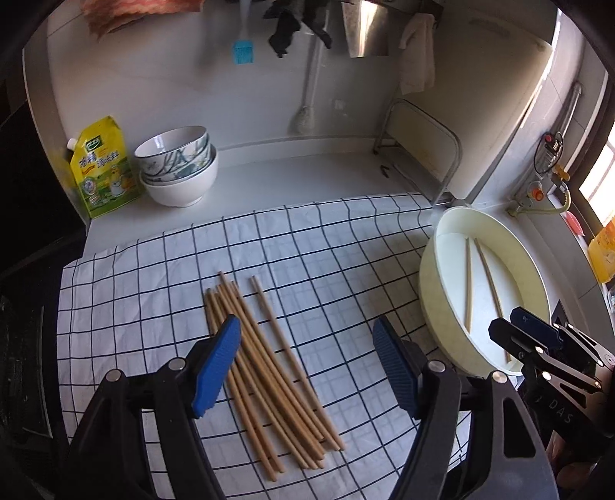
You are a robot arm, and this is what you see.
The surface at (300, 445) appears at a camera distance of nineteen centimetres.
In camera coordinates, the surface at (182, 83) has a depth of twenty-seven centimetres.
Going straight from the surface at (356, 337) to the surface at (192, 336) covers twenty centimetres.
The direct distance between the surface at (283, 202) and the surface at (182, 83) works out to twenty-eight centimetres.
From the lens, the surface at (356, 337) is about twenty-eight centimetres away.
